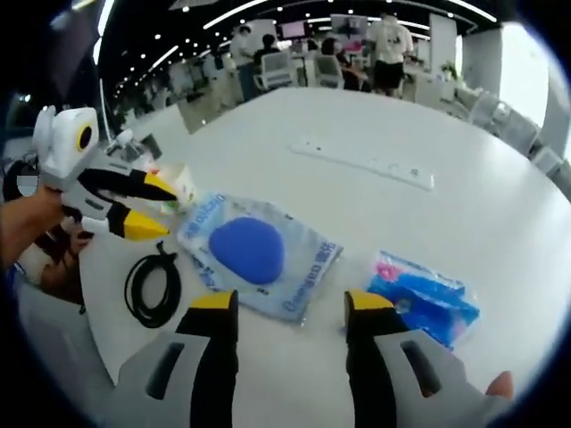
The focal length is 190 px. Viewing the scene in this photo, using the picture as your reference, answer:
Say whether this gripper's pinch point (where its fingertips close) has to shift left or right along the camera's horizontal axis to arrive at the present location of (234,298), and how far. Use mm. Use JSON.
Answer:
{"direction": "left", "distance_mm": 43}

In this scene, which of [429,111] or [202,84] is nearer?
[429,111]

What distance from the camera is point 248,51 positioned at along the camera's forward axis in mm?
2393

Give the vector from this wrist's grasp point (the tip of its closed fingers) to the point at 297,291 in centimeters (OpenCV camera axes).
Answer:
(-0.3, 2.5, 4.9)

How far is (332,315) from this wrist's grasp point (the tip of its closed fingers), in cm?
7.2

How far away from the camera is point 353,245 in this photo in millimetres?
218

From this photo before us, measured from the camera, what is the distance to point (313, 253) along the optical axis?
8.04 inches

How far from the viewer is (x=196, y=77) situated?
140.78 inches

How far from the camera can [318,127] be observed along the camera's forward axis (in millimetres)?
450

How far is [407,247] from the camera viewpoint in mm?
202

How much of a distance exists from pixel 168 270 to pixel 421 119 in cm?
75.9

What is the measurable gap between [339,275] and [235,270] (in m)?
0.121

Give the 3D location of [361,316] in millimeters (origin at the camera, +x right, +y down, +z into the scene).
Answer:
(35, 52, 77)

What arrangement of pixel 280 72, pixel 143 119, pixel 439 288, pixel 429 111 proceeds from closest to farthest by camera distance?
1. pixel 439 288
2. pixel 429 111
3. pixel 143 119
4. pixel 280 72

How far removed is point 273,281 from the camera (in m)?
0.195

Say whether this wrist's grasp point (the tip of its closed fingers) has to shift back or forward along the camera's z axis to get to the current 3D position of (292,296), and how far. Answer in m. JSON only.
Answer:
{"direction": "forward", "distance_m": 0.046}

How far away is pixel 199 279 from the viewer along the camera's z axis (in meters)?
0.214

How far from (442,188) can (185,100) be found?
215.69 inches

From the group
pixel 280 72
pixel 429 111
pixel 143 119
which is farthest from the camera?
pixel 280 72

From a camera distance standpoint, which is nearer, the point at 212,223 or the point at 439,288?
the point at 439,288

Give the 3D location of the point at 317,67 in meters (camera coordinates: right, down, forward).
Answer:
(0.362, -1.868, 1.934)

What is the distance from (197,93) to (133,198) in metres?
5.083

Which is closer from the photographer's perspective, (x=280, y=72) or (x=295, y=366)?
(x=295, y=366)

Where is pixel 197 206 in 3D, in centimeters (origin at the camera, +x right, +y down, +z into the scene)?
(-13.8, -0.6, 26.2)

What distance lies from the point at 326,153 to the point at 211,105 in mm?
4488

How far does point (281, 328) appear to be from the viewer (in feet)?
0.542

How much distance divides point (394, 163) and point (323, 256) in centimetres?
24.6
